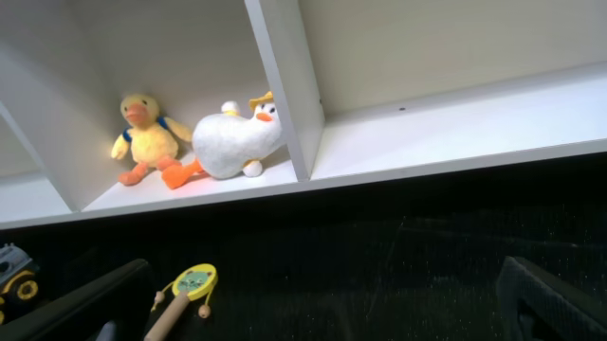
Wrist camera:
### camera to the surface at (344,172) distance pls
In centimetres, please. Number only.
31.4

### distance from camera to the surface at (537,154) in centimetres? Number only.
27.4

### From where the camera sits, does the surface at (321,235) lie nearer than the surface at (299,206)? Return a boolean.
True

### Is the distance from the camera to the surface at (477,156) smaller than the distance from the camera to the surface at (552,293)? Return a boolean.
False

